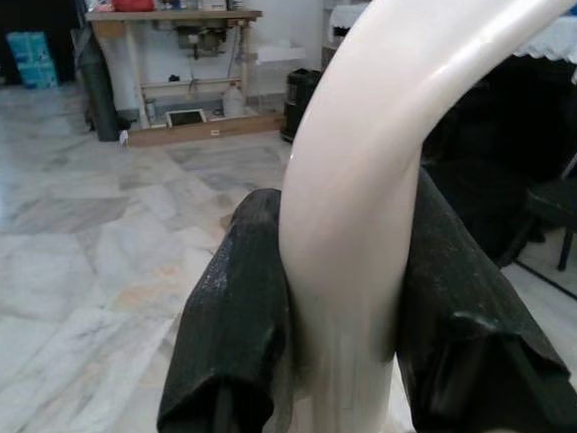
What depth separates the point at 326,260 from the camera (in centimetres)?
6.0

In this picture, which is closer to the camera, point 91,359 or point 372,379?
point 372,379

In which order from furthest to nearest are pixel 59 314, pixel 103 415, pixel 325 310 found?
1. pixel 59 314
2. pixel 103 415
3. pixel 325 310

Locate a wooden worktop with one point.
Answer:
(175, 18)

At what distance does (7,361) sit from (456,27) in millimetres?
1258

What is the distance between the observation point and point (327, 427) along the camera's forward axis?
0.261 feet

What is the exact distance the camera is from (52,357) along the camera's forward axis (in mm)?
1026

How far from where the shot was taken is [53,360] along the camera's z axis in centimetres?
102.0

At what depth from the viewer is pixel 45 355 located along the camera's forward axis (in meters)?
1.031

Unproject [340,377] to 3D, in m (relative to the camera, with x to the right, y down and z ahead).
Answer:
(0.010, 0.030, 0.075)

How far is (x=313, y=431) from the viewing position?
0.079m

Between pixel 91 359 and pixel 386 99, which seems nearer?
pixel 386 99

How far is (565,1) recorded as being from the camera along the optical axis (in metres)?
0.077

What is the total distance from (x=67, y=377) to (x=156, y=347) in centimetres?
21.0

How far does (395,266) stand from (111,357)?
44.37 inches

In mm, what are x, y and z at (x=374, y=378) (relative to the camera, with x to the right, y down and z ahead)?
(17, 32, 79)

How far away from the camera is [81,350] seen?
1.047 m

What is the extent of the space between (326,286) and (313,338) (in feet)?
0.040
